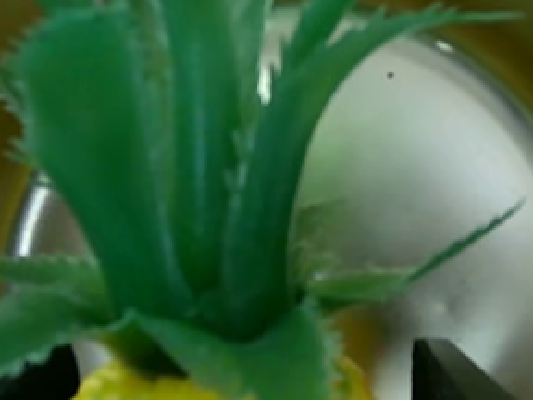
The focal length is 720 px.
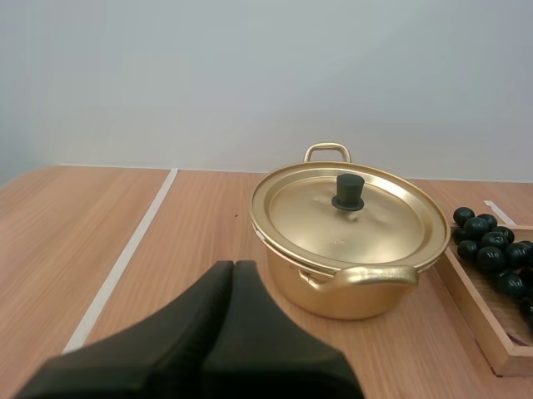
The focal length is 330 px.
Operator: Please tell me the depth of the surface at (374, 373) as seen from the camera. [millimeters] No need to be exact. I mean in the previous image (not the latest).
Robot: 149 millimetres
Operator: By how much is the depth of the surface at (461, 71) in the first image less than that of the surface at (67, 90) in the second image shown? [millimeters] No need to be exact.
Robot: 295 millimetres
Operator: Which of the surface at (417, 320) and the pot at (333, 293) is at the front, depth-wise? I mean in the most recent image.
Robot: The pot at (333, 293)
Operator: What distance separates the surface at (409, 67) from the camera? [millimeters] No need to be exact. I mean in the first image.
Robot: 147 millimetres
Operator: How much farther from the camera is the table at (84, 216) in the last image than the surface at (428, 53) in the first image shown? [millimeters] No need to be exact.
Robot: 241 millimetres
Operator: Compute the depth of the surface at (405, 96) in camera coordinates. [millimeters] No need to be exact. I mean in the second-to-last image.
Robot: 148 millimetres
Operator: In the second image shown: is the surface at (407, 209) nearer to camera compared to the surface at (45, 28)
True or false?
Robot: True
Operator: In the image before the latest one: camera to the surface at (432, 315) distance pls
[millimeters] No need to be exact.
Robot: 147 millimetres
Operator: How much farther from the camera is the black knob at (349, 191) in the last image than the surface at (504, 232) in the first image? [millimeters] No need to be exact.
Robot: 128 millimetres
